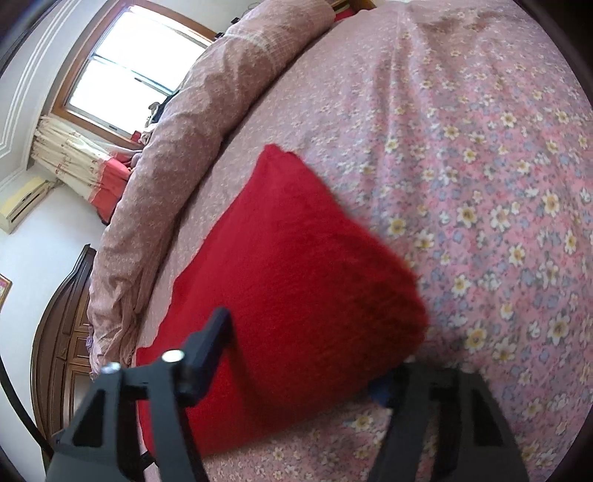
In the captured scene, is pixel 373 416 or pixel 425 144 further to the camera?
pixel 425 144

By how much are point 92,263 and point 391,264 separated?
2.312m

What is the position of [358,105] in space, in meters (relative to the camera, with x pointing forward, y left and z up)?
(0.165, -0.064, 0.132)

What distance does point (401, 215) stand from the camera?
10.5 cm

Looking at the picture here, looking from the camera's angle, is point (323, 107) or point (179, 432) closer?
point (179, 432)

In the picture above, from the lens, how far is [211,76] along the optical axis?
34.3cm

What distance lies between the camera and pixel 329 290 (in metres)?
0.084

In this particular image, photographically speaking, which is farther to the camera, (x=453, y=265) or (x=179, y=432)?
(x=453, y=265)

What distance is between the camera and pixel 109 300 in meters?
0.467

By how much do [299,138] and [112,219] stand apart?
0.480 metres

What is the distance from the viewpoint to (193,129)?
372mm

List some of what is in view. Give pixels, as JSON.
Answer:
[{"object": "bright window", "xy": [129, 70]}, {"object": "curtain", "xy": [74, 159]}]

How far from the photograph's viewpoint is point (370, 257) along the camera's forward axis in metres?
0.085

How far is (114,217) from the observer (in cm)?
41.9

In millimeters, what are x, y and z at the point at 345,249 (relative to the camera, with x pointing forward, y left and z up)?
(90, -24, 1)

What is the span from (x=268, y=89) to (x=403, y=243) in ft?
1.528

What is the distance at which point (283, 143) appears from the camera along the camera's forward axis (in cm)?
24.2

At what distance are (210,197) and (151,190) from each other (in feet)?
0.502
